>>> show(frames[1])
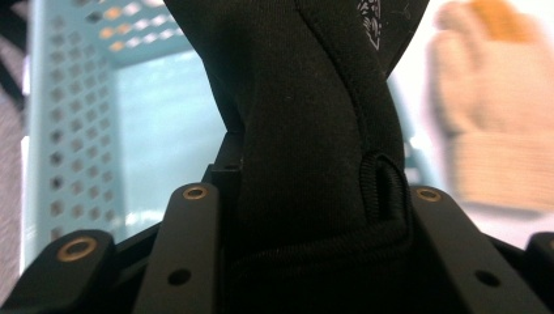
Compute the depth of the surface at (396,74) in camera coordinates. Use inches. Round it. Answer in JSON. {"result_in": 10}
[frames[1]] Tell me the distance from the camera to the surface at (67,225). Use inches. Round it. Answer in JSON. {"result_in": 7}
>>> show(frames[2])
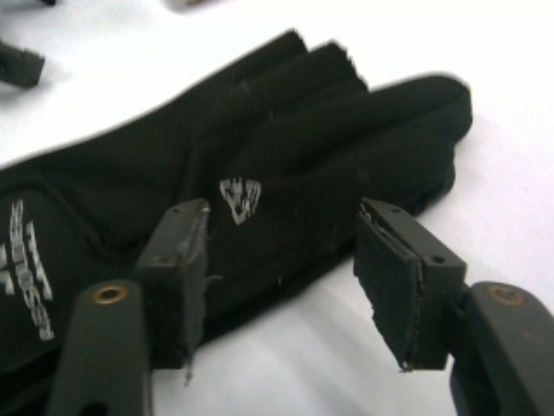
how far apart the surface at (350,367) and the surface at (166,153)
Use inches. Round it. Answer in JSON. {"result_in": 5}
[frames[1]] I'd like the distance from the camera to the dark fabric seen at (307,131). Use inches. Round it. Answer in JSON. {"result_in": 3}
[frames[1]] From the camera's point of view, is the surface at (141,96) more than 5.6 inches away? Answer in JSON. {"result": true}
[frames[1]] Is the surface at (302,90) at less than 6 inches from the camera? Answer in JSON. {"result": true}
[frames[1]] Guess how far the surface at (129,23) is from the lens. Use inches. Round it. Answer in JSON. {"result_in": 9}
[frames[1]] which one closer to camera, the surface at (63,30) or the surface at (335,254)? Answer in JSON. {"result": "surface at (335,254)"}
